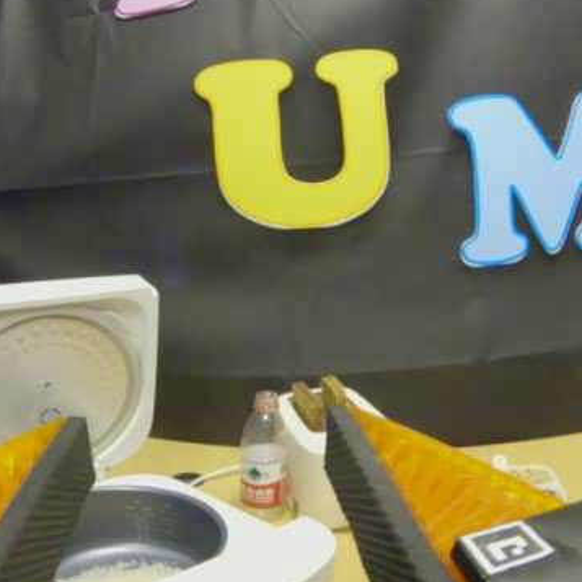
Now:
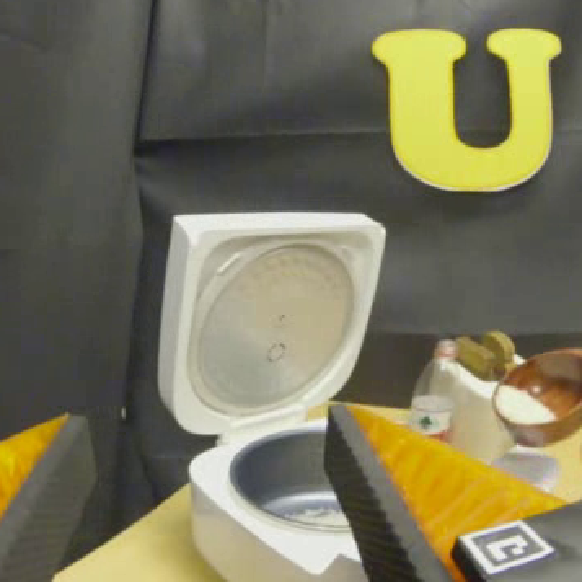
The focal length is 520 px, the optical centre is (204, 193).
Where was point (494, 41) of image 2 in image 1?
[323, 66]
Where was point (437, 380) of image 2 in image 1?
[263, 430]
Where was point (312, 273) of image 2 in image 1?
[73, 341]
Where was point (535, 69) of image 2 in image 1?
[369, 92]
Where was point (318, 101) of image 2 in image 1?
[144, 144]
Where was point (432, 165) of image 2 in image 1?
[262, 203]
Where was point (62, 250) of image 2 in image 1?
out of view
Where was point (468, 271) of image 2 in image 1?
[309, 311]
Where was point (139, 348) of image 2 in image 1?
out of view
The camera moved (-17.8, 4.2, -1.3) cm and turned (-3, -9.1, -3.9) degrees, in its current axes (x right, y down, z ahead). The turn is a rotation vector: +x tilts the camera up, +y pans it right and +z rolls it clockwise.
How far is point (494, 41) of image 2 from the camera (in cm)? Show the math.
Same point in image 1: (323, 66)
Lens distortion: too large to triangulate
Depth ~ 83.6 cm
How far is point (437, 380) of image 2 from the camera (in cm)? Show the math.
Same point in image 1: (263, 430)
Lens distortion: too large to triangulate
Depth ~ 64.9 cm
